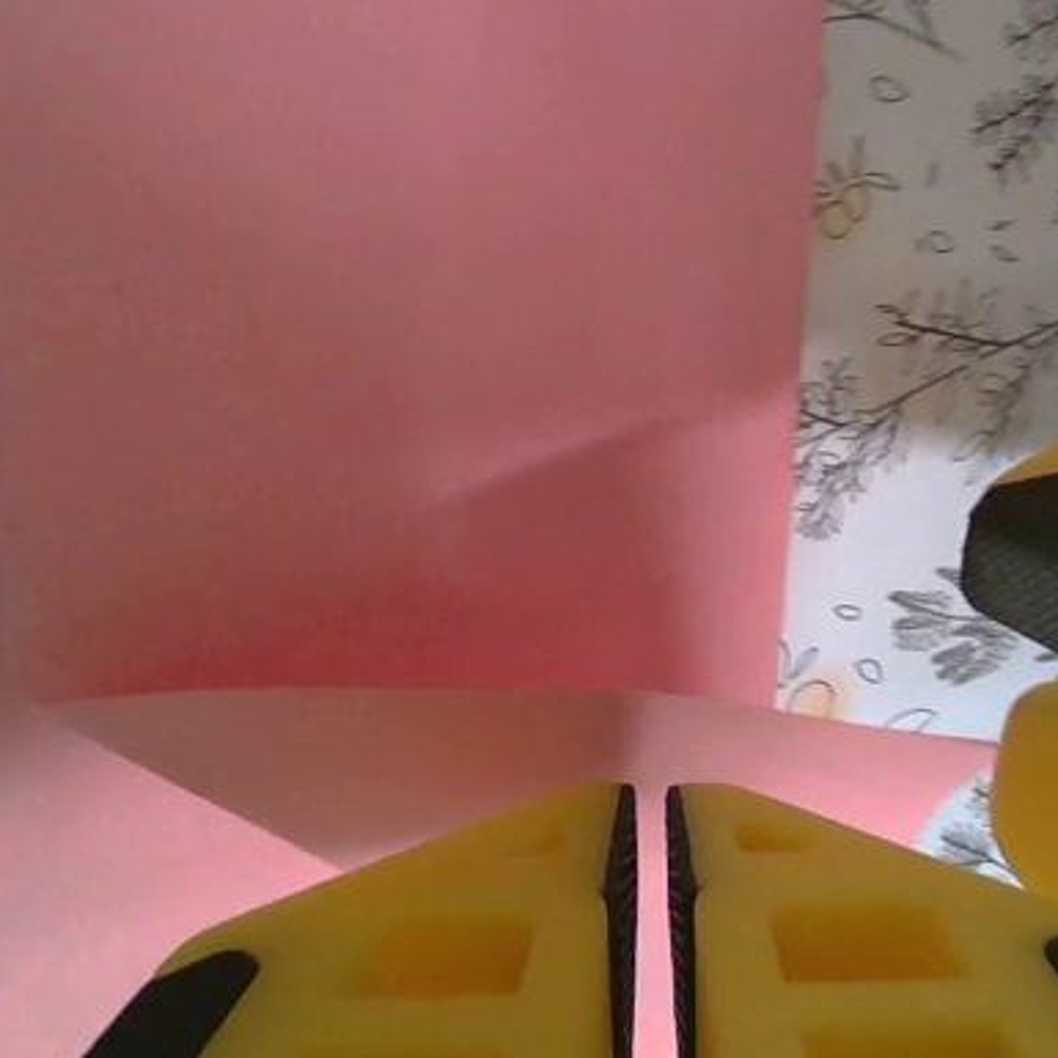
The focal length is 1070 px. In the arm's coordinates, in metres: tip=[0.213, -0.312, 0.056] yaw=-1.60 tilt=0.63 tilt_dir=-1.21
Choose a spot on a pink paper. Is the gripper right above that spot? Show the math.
Pink paper: pixel (358, 160)
Going straight down, the gripper lands at: (463, 669)
Error right in the image ~ -0.008 m
Error up in the image ~ 0.059 m
Image right, in the arm's axes = (cos(yaw), sin(yaw)) = (cos(-1.60), sin(-1.60)) = (-0.029, -1.000)
Image up, in the arm's axes = (-sin(yaw), cos(yaw)) = (1.000, -0.029)
Move = error right * image right + error up * image up = -0.008 * (-0.029, -1.000) + 0.059 * (1.000, -0.029) = (0.059, 0.006) m
Target = tip + move = (0.213, -0.312) + (0.059, 0.006) = (0.272, -0.306) m
Distance to move = sqrt(0.059**2 + 0.006**2) = 0.059 m
Lined up (within 0.02 m)? 0.059 >= 0.02, so no
